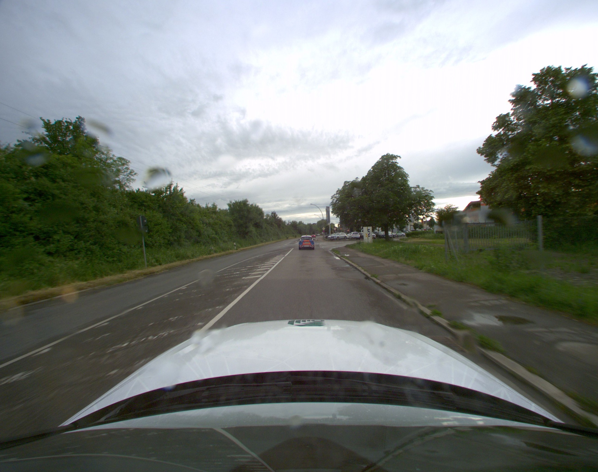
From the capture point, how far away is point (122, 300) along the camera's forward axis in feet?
19.9

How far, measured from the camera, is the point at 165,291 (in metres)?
6.77

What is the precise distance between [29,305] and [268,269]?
23.7ft

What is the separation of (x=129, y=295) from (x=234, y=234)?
33610 mm

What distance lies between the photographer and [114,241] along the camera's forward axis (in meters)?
14.1

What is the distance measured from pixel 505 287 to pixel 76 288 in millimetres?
12632

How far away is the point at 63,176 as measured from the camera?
14.5m

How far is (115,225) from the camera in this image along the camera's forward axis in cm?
1462

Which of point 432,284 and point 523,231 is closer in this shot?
point 432,284

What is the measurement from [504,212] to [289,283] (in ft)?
62.7

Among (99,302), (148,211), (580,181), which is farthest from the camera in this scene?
(148,211)

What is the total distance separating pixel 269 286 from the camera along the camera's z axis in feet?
22.2

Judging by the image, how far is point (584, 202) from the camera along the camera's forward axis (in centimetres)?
1578

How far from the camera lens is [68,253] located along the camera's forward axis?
11.2 meters

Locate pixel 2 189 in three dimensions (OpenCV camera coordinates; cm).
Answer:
(-1250, -187, 929)

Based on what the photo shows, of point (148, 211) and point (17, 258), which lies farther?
point (148, 211)

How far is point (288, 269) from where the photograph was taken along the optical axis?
10.2 metres

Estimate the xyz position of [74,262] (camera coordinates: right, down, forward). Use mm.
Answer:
(-10148, 1229, 9926)

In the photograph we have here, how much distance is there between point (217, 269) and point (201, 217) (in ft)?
76.2

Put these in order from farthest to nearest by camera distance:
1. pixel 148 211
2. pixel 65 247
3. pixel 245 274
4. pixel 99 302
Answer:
pixel 148 211
pixel 65 247
pixel 245 274
pixel 99 302

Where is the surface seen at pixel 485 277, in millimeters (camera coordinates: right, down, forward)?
(4741, 1085, 5802)

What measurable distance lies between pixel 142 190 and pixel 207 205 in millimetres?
14426
